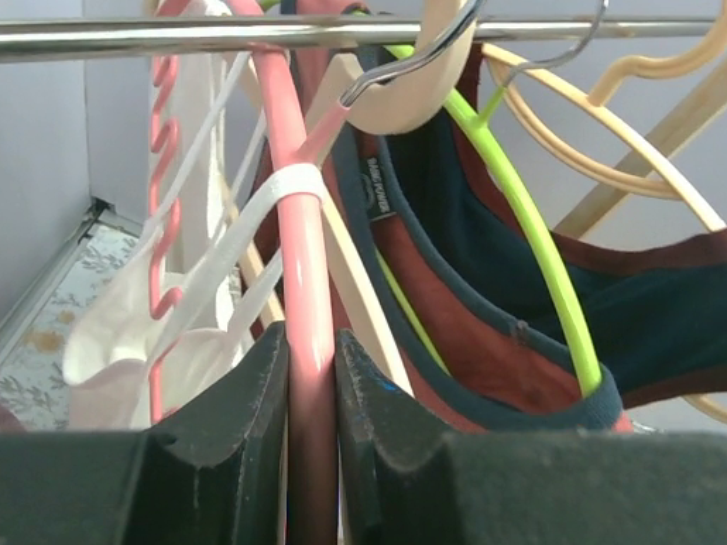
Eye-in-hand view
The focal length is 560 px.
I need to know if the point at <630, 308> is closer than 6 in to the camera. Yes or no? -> no
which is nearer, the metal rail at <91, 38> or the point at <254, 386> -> point at <254, 386>
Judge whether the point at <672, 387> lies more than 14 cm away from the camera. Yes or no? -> yes
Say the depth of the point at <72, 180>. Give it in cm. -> 69.5
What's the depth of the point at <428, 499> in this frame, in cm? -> 4.0
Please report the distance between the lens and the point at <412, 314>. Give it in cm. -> 33.5
